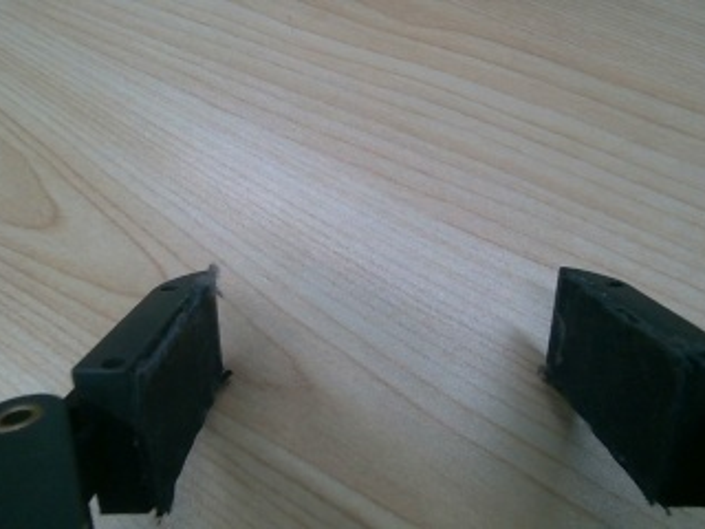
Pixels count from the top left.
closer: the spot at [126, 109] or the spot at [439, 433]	spot at [439, 433]
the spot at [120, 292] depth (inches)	5
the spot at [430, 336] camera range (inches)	4
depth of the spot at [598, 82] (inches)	6
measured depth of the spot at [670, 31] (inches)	7
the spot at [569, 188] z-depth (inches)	5
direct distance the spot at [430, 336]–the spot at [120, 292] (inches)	3
